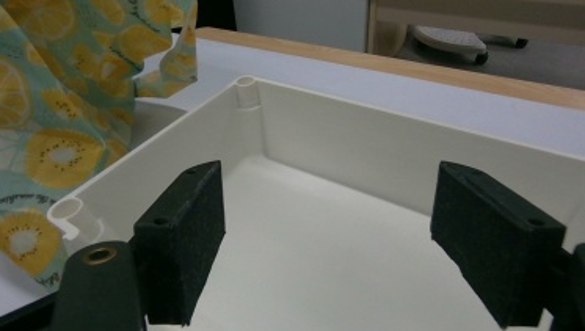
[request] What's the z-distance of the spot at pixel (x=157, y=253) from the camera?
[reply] 7.0 cm
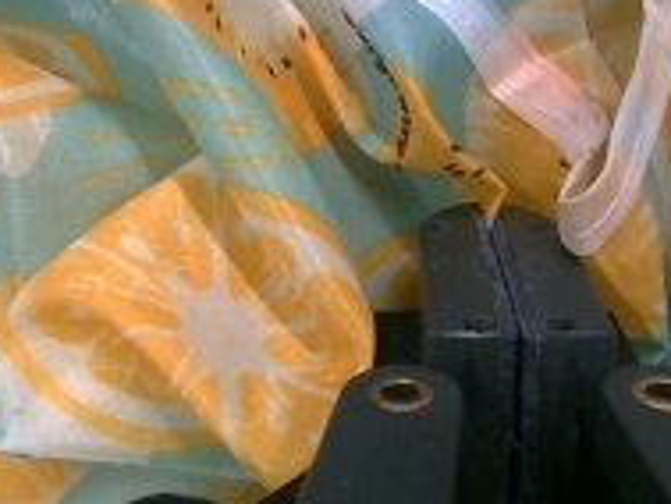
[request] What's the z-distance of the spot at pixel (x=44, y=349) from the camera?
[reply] 10.0 cm
